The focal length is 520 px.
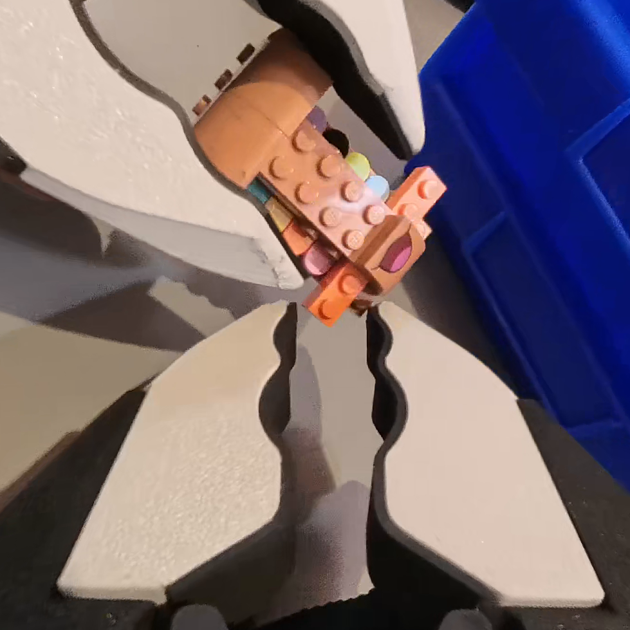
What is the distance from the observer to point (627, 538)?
67mm

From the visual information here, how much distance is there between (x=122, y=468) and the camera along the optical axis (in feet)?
0.26

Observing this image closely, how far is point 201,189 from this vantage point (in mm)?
97

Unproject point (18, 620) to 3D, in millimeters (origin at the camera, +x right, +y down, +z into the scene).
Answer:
(-34, 35, 59)

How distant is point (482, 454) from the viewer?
0.266ft

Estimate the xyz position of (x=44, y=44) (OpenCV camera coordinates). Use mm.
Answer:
(-41, -41, 84)

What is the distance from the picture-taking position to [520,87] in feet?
0.55

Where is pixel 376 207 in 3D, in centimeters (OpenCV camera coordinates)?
(1.5, -2.5, 12.4)

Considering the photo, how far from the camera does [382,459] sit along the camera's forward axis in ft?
0.26

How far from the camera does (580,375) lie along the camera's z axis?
16.5 centimetres

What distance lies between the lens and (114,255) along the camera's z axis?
0.17m

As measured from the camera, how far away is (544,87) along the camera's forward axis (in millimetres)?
153
